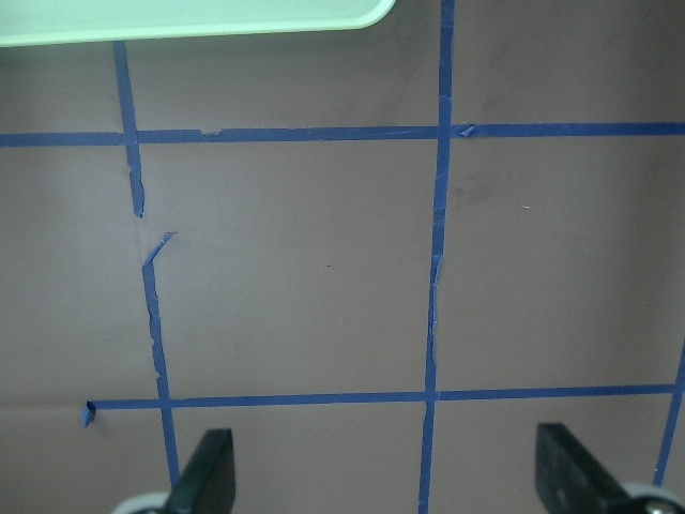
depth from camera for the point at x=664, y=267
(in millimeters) Its depth is about 428 mm.
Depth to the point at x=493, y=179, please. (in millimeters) Roughly 401 mm.
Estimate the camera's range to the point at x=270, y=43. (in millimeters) 365 mm, roughly.
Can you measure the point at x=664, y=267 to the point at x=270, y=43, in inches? 14.8 in or so.
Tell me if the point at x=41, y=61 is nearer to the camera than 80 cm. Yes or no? Yes
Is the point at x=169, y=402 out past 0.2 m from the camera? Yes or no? Yes
